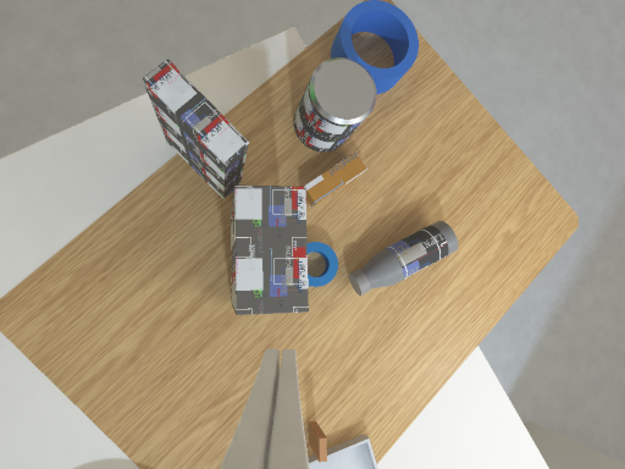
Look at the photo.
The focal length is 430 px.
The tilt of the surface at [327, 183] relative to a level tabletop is 0 degrees.
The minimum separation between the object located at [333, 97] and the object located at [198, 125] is 3.7 in.
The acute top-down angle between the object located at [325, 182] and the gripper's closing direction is 36 degrees.
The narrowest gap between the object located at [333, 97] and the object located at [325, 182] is 0.7 in.
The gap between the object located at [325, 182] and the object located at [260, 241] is 1.4 in.
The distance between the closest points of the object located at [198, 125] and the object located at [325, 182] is 2.9 in.
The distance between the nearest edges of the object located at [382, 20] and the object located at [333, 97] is 1.2 in.
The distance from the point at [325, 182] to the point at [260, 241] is 7.1 in.
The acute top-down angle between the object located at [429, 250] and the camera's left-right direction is 27 degrees.
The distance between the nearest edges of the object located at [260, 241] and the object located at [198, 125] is 0.7 in.
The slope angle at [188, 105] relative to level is 0 degrees.
